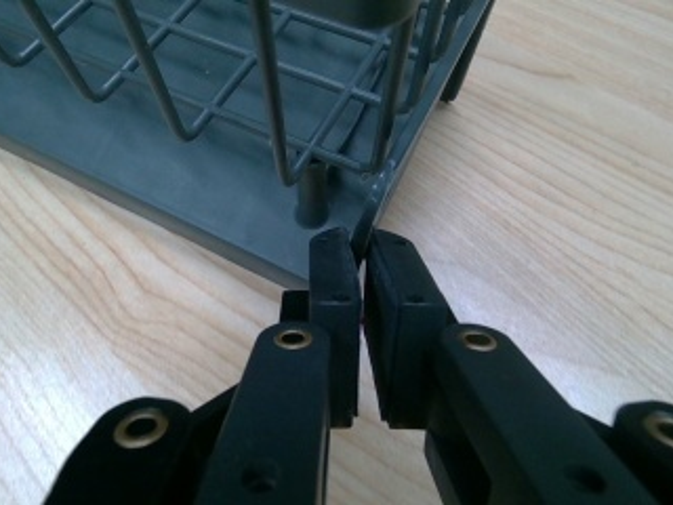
1. How far is the spot at pixel (541,207) from me, looking through this camera? [centimeters] Just the number.
15.3
2. Find out if the spot at pixel (51,169) is farther than 9 centimetres from the camera
True or false?
True.
3. From where this photo was taken, how far away is the rack near (135,137)? [centimeters] Just the number.
13.5
4. i need the depth for the spot at pixel (621,221)
[centimeters] Just the number.
15.1
5. Find the depth of the spot at pixel (427,331). [centimeters] Just the number.
7.5
